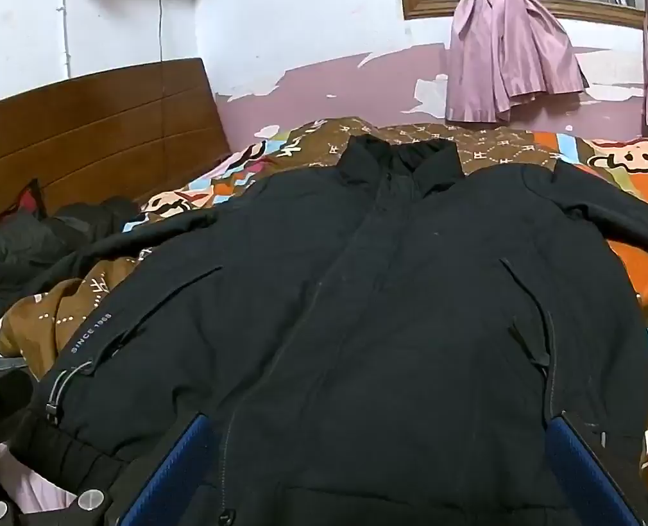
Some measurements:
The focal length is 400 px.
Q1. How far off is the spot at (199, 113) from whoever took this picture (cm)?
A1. 148.9 cm

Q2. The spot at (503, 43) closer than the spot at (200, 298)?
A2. Nope

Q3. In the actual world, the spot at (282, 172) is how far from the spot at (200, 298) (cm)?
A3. 40.3 cm

